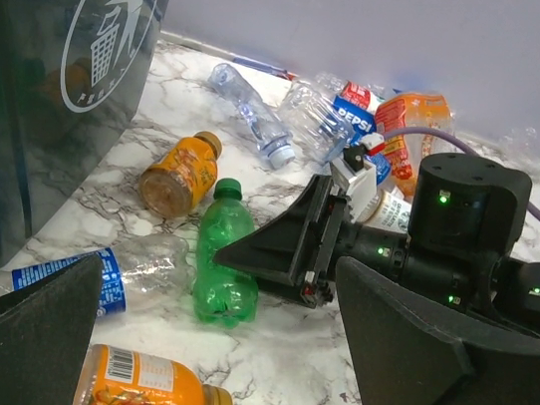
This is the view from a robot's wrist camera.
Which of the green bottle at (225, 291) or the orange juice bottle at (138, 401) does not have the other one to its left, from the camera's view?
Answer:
The orange juice bottle.
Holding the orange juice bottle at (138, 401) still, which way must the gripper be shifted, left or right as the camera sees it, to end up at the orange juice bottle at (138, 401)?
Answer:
Left.
